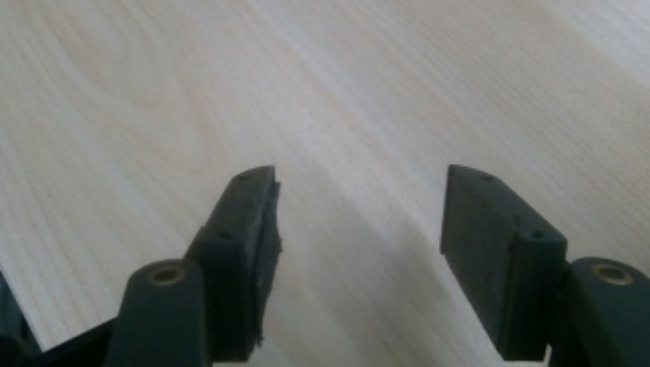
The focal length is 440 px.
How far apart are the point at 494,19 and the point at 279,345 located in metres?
0.130

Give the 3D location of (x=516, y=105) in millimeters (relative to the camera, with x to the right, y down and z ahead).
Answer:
(62, -26, 142)

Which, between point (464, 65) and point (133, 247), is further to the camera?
point (464, 65)

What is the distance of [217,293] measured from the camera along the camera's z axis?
2.75 inches

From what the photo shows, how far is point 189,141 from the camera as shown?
13.7 centimetres

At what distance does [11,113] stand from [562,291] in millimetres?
163

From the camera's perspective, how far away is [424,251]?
0.414ft

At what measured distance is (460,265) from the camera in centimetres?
9.2

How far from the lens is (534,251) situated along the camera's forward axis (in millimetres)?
70

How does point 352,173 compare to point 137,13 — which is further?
point 137,13

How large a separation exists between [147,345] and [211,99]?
10.3 centimetres

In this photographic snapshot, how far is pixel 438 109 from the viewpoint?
14.1 cm

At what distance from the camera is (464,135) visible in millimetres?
138

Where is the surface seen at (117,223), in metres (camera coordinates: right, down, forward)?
(-0.062, 0.012, 0.129)

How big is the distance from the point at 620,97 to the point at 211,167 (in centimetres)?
13.5

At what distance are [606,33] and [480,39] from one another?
45 millimetres

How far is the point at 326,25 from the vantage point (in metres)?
0.153

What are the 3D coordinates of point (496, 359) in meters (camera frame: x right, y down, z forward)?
(0.045, 0.046, 0.116)

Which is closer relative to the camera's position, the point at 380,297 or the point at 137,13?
the point at 380,297

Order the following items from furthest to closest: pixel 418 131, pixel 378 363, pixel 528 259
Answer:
pixel 418 131
pixel 378 363
pixel 528 259

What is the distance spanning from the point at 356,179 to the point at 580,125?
0.245 feet

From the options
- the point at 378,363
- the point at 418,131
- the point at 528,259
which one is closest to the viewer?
the point at 528,259

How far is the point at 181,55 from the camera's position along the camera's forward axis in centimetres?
14.8
